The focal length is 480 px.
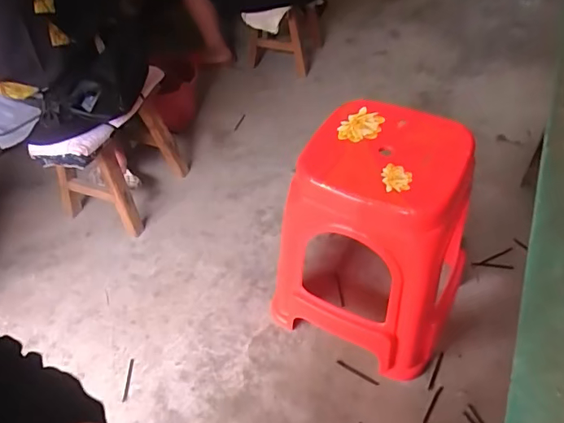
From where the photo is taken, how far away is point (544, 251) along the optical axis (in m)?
0.558

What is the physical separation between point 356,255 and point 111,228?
0.747 metres

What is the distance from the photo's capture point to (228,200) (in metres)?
1.506

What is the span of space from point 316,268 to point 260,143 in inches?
20.35

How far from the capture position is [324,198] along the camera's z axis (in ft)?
2.858

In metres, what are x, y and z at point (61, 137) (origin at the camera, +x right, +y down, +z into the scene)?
(-0.523, -0.175, 1.119)

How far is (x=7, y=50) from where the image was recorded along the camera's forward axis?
0.977 meters

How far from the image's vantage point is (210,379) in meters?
1.101

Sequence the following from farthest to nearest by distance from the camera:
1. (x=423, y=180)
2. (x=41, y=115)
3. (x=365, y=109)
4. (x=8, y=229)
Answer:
(x=8, y=229) > (x=41, y=115) > (x=365, y=109) > (x=423, y=180)

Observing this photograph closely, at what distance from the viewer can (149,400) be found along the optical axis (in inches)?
42.52

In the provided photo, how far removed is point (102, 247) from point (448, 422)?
3.295ft

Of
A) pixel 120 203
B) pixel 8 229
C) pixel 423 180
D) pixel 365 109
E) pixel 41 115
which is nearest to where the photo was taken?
pixel 423 180

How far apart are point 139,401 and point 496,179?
44.04 inches

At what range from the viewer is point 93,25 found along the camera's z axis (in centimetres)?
108.9

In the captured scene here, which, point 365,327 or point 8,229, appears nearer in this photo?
point 365,327

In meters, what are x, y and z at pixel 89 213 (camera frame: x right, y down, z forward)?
(-0.602, 0.006, 1.481)

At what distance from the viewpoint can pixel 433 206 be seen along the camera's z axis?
31.14 inches

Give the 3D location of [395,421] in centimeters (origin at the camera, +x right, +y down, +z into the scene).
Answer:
(23.8, 44.3, 101.5)

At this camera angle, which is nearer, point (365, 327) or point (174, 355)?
point (365, 327)

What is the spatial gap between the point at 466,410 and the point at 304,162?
0.635 meters

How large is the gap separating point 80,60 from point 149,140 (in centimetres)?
53.1

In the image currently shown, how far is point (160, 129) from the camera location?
4.772ft
